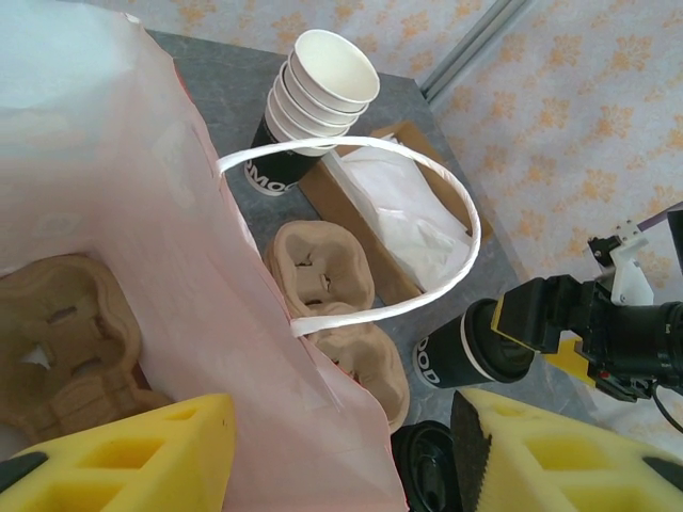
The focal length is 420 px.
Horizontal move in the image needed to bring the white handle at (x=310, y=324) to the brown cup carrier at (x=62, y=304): left.
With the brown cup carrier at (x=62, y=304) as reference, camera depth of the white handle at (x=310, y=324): closer.
